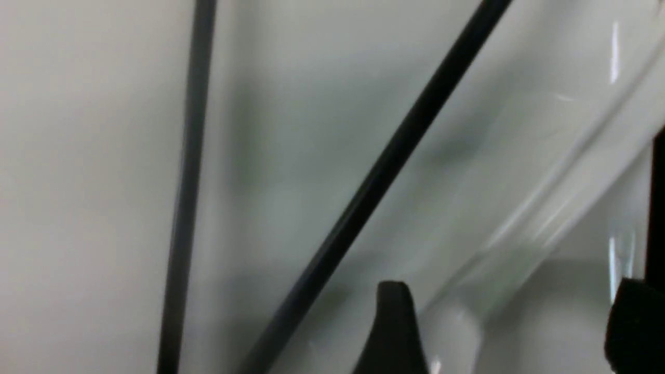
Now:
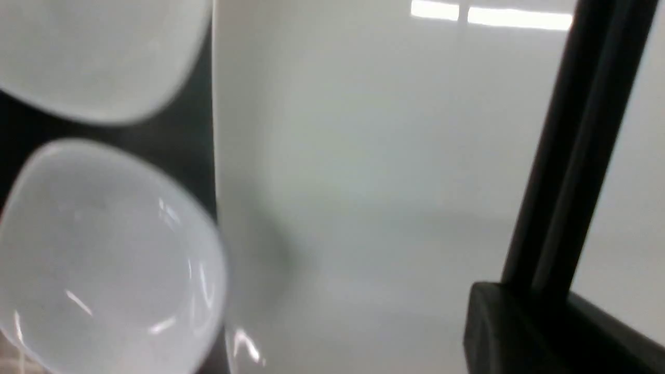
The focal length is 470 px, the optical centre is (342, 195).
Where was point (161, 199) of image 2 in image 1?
out of view
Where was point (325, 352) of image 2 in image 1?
out of view
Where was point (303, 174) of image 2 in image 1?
out of view
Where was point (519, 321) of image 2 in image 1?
on the gripper
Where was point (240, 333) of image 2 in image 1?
out of view
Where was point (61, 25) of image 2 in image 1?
out of view
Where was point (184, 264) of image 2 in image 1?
out of view
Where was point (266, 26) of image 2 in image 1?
out of view
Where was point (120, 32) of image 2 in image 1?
out of view
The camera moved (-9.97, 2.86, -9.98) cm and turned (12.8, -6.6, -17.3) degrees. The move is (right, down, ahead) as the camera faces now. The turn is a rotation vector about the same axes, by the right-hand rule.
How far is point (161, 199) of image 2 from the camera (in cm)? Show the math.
In image 1: out of view, so can't triangulate
Depth ≈ 24.7 cm
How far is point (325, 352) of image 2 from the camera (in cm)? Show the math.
In image 1: out of view, so can't triangulate
Depth ≈ 26.5 cm
